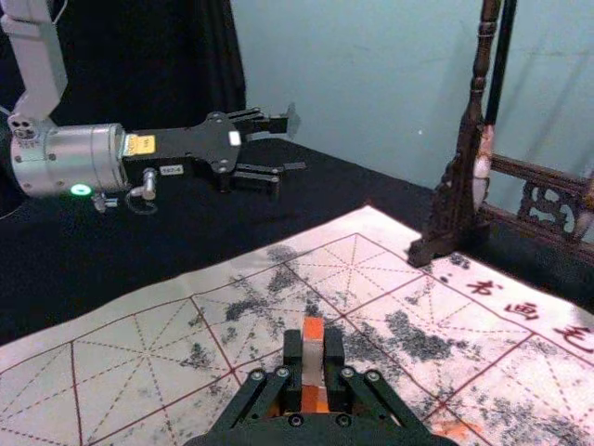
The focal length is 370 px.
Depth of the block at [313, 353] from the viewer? 14.9cm
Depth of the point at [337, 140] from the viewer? 66.7cm
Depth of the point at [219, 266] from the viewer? 38.5cm
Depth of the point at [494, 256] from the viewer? 35.9cm
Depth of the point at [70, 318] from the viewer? 32.6cm
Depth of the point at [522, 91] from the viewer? 38.2cm
